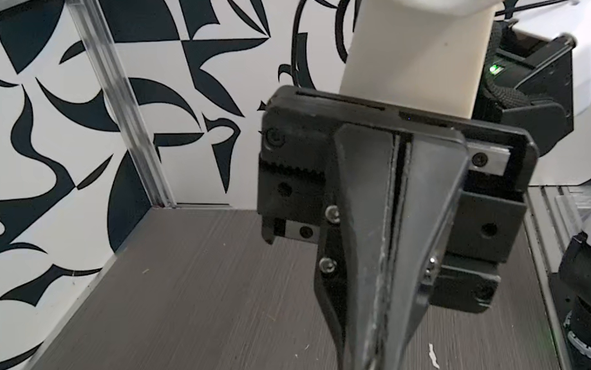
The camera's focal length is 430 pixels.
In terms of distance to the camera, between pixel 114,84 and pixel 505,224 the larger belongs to pixel 114,84.
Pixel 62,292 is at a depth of seven hundred forty-nine millimetres.
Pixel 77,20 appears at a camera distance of seven hundred eighty-six millimetres.
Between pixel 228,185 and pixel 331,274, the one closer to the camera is pixel 331,274.
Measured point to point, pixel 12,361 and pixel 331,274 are six hundred eighty-eight millimetres apart.
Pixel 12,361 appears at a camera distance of six hundred sixty-three millimetres.
